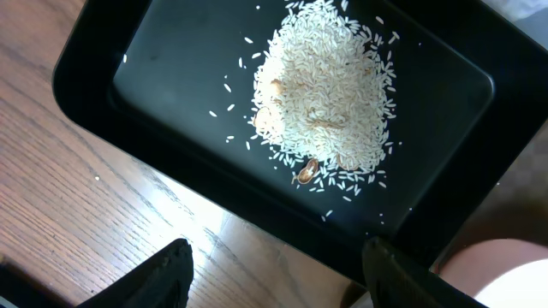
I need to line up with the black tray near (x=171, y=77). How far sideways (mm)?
75 millimeters to the left
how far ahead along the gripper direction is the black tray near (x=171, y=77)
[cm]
13.3 centimeters
